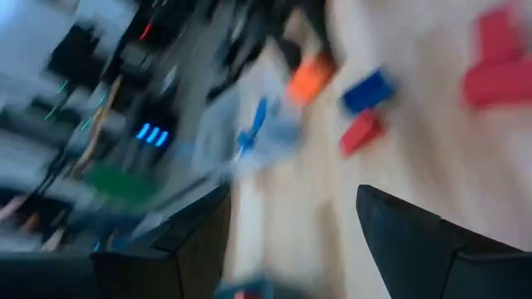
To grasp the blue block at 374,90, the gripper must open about 0.03 m.
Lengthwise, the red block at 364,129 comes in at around 0.06 m.
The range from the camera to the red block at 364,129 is 0.32 m.
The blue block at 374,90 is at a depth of 0.33 m.
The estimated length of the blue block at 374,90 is 0.06 m.
